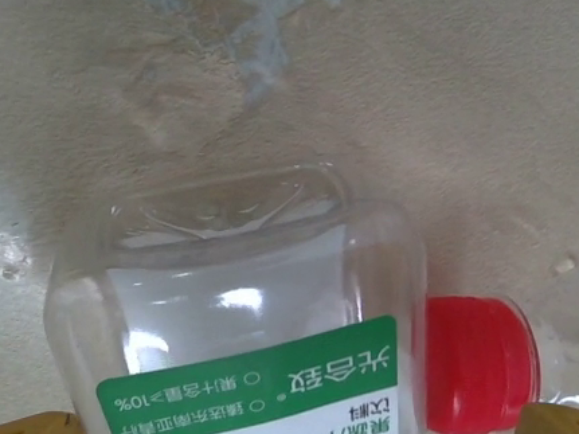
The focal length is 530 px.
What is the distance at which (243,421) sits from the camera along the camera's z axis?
9.2cm

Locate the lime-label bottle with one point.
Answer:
(255, 364)

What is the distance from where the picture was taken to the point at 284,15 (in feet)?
0.351

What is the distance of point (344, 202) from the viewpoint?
0.125 metres

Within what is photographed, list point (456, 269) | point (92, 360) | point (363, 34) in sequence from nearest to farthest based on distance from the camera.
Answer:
point (92, 360) → point (363, 34) → point (456, 269)

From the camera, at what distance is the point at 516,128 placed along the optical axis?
0.128 metres

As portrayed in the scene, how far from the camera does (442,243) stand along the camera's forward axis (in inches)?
5.37

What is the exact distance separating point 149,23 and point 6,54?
27 mm

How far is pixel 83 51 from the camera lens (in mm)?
102

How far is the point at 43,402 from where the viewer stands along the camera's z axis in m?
0.129

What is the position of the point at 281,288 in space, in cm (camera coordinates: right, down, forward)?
(-0.1, 1.2, 8.7)

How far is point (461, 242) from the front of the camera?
13.7 centimetres

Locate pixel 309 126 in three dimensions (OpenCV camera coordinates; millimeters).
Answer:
(4, -20, 117)

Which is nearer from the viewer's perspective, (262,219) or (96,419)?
(96,419)

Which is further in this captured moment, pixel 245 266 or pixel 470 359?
pixel 470 359

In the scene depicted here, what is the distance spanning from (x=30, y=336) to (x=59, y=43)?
0.067 meters

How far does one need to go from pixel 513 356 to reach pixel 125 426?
0.263 feet

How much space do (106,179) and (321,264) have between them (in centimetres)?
5.2
